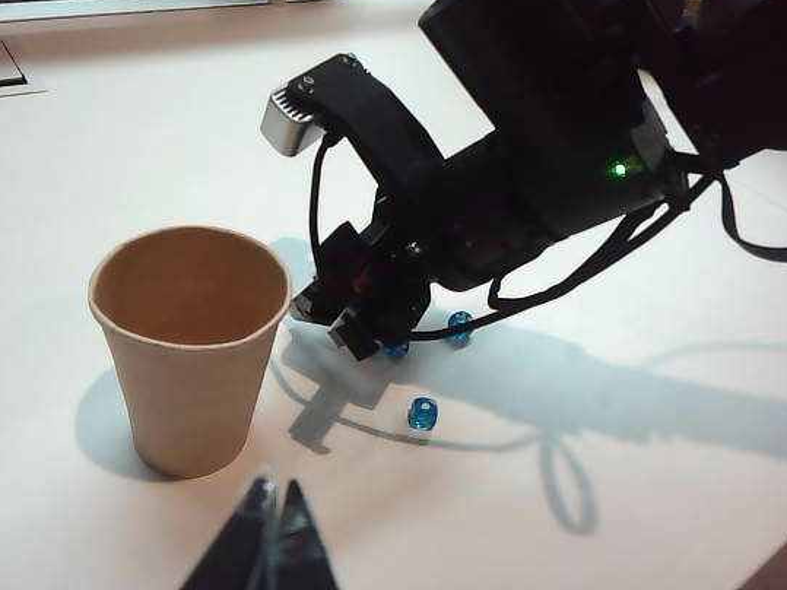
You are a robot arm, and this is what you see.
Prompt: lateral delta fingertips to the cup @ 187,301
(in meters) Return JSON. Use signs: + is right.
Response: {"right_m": -0.061}

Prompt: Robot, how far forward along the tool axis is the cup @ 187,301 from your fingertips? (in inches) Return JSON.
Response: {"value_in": 7.3}

